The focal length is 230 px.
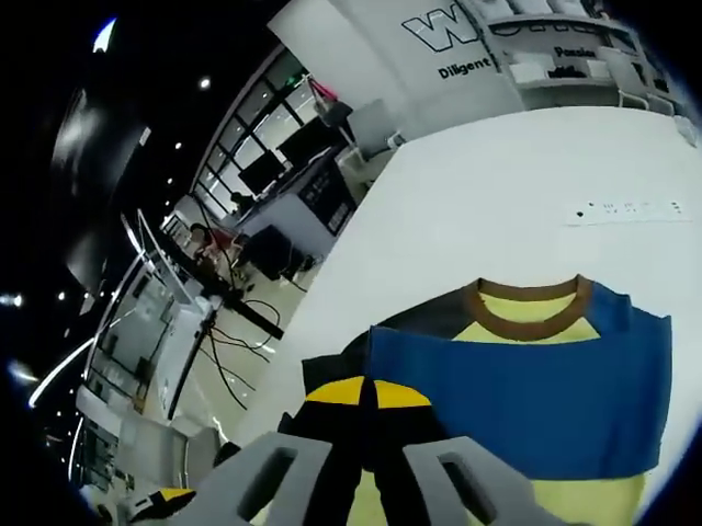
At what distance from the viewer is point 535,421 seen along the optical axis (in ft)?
0.382

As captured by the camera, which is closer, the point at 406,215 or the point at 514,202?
the point at 514,202

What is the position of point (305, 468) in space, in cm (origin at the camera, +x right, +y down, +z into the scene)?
(-1.6, 5.3, 4.5)

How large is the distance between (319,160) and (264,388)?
203.1cm

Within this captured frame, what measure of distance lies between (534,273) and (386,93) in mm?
2254

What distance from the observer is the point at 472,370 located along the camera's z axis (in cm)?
12.8

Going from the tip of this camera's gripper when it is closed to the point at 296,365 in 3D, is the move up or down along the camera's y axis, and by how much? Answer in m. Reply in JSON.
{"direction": "down", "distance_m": 0.089}

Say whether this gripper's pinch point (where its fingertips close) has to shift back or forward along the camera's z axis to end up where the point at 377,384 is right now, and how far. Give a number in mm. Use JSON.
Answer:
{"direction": "back", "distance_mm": 28}

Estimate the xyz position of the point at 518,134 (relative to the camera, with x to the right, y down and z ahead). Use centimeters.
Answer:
(40.0, -36.3, 41.9)

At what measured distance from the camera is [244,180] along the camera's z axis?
2150 millimetres

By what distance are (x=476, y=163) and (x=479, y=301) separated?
0.364m

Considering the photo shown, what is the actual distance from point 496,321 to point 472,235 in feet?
0.491

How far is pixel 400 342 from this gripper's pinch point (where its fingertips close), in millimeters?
18

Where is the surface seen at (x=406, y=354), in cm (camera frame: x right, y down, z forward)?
(2.5, 4.8, 13.0)

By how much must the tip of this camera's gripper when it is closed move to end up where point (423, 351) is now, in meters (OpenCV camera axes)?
(0.025, -0.008, 0.004)

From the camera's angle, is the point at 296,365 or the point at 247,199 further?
the point at 247,199

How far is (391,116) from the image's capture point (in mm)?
1621

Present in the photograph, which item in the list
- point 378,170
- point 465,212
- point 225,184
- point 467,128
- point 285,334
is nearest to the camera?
point 465,212

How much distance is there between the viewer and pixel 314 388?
0.794ft

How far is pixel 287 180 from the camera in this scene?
2082 millimetres

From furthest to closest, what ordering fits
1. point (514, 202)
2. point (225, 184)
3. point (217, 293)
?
point (225, 184) > point (217, 293) > point (514, 202)

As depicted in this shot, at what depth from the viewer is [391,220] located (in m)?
0.458

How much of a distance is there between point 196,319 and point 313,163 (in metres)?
1.919

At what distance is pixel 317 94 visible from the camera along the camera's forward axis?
174.4cm

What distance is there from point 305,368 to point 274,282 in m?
2.500

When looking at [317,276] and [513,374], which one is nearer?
[513,374]

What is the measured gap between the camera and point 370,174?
172.8cm
